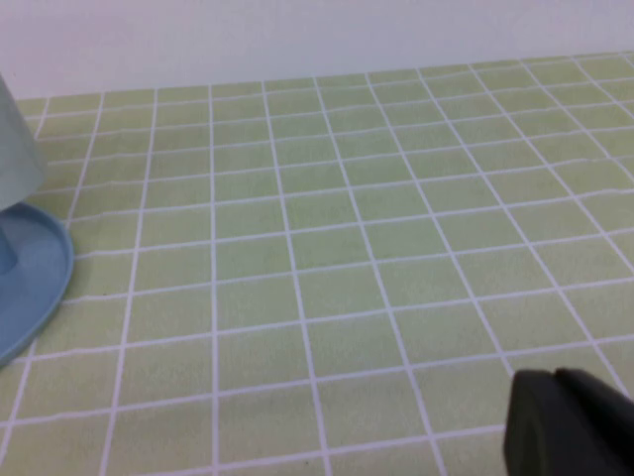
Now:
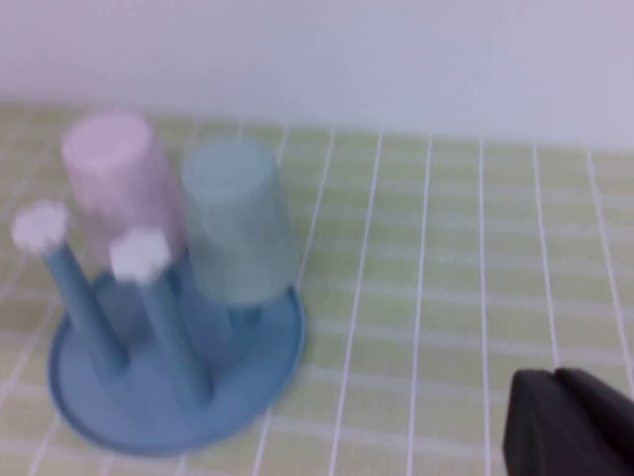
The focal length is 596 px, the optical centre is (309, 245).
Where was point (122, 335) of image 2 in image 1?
out of view
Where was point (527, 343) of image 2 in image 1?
[331, 230]
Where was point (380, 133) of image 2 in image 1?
[157, 85]
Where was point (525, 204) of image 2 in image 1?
[313, 122]
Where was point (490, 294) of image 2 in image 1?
[288, 197]
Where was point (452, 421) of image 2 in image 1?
[259, 313]
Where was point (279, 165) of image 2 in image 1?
[41, 125]
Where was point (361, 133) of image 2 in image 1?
[135, 87]
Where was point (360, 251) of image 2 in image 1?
[141, 184]
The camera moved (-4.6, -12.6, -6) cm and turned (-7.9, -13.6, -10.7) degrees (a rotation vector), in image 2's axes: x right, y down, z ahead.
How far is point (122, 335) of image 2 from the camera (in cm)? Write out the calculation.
Same point in image 1: out of view, so can't triangulate
Depth ≈ 46.0 cm
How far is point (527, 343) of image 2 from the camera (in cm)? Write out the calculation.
Same point in image 1: (331, 230)
Lens distortion: small
With the camera's turn undone = (331, 230) rotated by (7.9, 13.6, 10.7) degrees = (488, 163)
Parallax in y = 163 − 343 = -180 px
Pixels from centre = 163 − 245 = -82 px
Depth = (focal length × move down − pixels from centre × move ahead) / parallax = (596 × (-12.6) − (-82) × (-6)) / (-180) = (-7509.6 − 492) / (-180) = -8001.6 / (-180) = 44.5 cm
